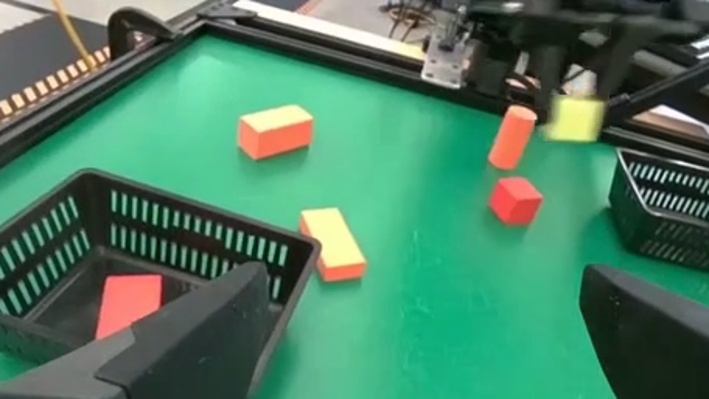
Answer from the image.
The distance between the lens and the red block @ (515, 199) is 0.423 m.
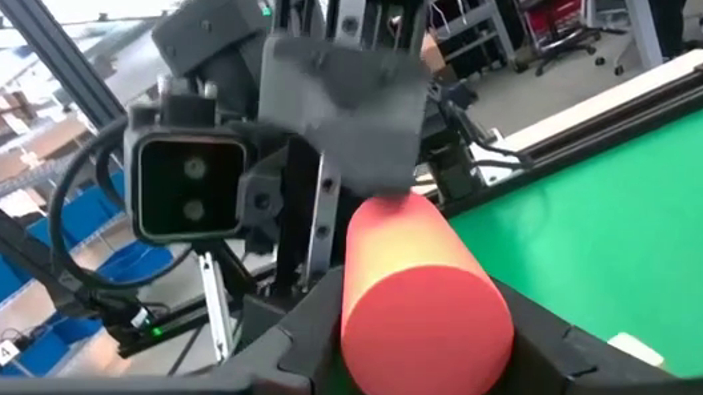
The distance between the lens and the block @ (422, 307) is 0.071 m.
